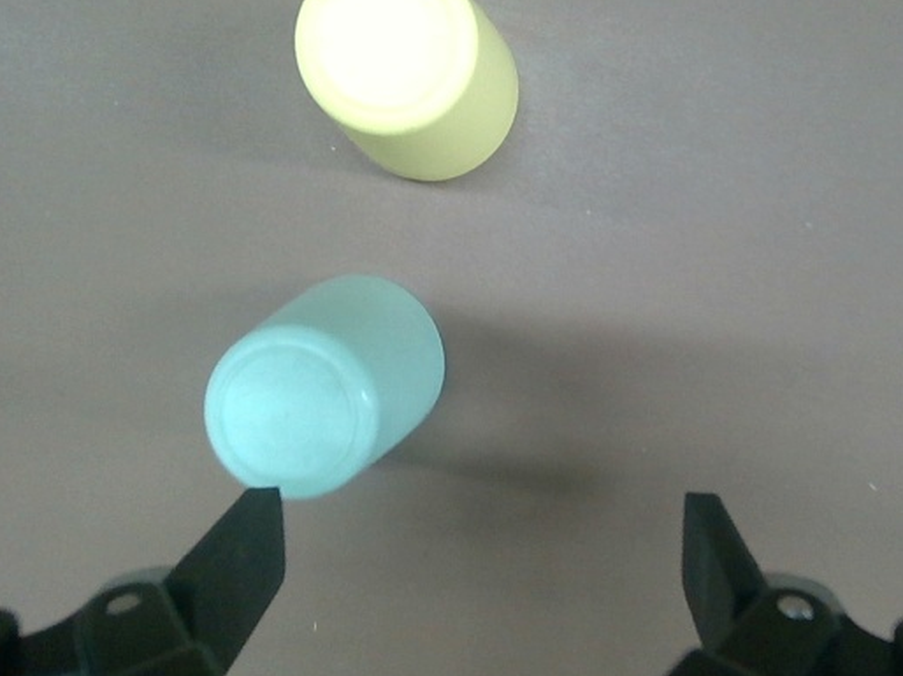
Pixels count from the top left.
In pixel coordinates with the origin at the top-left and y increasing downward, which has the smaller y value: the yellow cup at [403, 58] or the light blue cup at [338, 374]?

the yellow cup

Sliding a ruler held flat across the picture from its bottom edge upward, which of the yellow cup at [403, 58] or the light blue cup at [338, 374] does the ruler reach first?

the light blue cup

